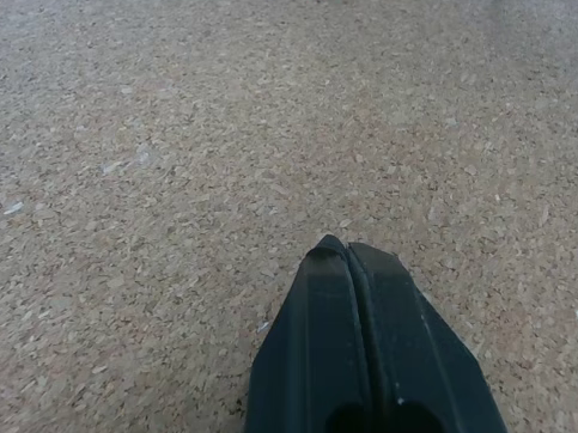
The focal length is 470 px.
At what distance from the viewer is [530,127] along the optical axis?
0.467 feet

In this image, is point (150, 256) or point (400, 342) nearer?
point (400, 342)

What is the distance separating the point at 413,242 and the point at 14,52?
15.2cm

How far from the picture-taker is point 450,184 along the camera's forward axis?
0.412 ft

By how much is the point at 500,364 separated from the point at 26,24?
19.6cm

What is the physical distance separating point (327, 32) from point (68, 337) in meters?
0.139

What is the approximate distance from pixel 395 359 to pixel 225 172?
7.9 centimetres

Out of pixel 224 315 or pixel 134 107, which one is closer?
pixel 224 315

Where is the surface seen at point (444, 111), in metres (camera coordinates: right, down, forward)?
(0.049, -0.033, 0.147)

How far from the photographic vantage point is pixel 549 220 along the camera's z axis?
0.117 metres

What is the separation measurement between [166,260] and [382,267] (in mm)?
51

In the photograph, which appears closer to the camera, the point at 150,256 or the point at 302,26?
the point at 150,256

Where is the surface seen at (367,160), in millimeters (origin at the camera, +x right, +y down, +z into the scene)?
(22, -15, 131)

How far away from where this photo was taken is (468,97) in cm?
15.2

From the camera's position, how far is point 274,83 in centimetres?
15.6

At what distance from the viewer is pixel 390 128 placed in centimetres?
14.1

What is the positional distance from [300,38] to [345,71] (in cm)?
2.6

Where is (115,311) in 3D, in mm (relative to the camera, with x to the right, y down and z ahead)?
(-36, 20, 100)

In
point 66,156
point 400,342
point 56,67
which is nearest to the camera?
point 400,342

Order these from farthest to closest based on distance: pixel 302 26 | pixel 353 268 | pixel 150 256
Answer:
pixel 302 26
pixel 150 256
pixel 353 268

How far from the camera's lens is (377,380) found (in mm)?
61

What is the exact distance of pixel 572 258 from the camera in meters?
0.109

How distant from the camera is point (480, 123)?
143mm
